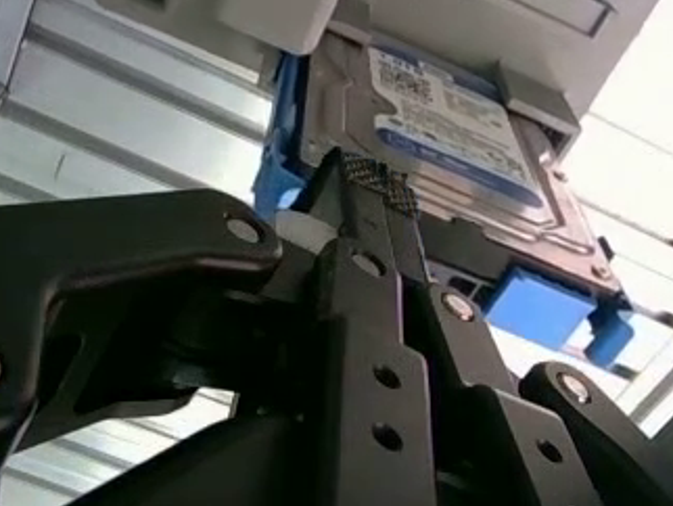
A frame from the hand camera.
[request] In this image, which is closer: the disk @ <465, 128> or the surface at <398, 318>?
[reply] the surface at <398, 318>
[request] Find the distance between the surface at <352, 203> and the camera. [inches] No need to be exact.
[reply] 6 inches
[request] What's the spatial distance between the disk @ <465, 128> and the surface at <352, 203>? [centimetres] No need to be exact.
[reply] 16 centimetres
